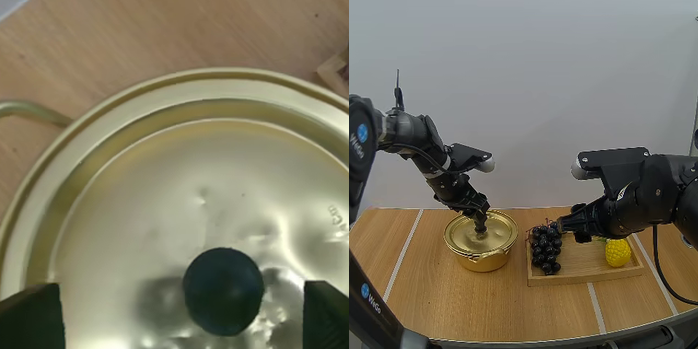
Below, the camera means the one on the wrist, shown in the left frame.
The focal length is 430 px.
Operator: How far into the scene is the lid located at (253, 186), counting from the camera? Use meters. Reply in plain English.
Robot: About 0.160 meters from the camera.
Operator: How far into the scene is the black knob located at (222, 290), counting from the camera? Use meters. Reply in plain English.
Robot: About 0.124 meters from the camera.
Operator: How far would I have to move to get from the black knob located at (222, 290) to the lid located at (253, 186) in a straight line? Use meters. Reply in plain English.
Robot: It comes to 0.049 meters.
